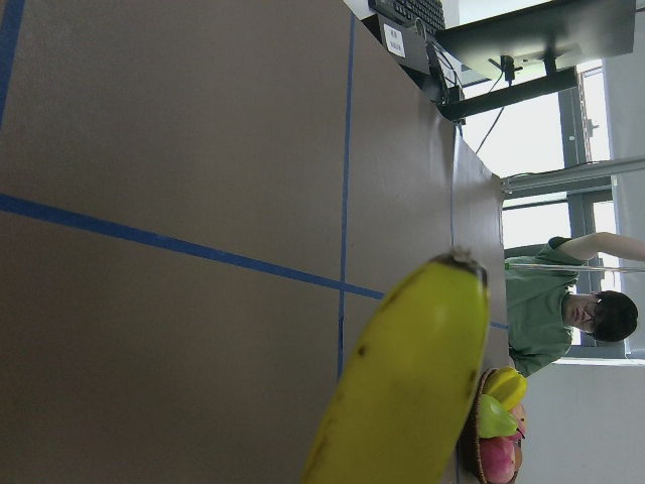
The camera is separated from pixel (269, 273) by 48 centimetres.
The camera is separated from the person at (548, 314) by 190 centimetres.
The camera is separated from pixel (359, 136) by 65 centimetres.
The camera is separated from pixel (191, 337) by 39 centimetres.
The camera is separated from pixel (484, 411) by 86 centimetres.
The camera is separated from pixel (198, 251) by 40 centimetres.
